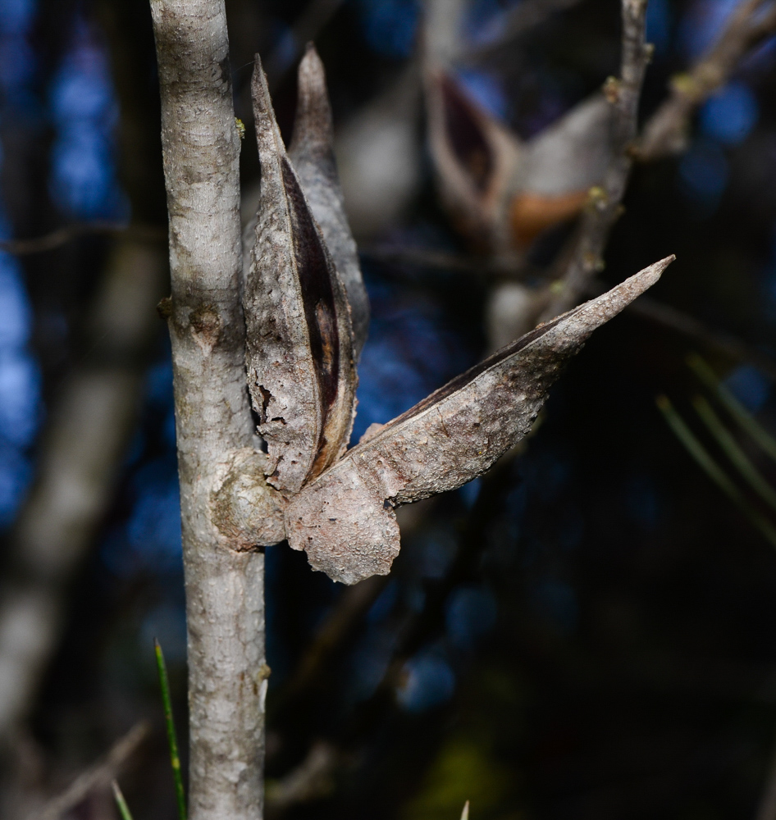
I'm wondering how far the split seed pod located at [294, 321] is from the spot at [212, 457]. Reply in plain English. The actual distance between the spot at [212, 457] and the split seed pod located at [294, 321] is close to 11 millimeters.
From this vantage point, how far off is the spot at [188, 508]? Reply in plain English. Along the camera's viewing axis, the spot at [188, 508] is 80 millimeters out.
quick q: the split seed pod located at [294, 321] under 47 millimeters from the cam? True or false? False.
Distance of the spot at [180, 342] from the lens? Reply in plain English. From where the picture was taken, the spot at [180, 342] is about 77 millimeters away.
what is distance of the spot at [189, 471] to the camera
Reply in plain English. The camera sees the spot at [189, 471] at a depth of 80 millimeters.
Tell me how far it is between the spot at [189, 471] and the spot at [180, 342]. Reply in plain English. The straight-line distance between the spot at [189, 471] and the spot at [180, 342] is 9 millimeters.
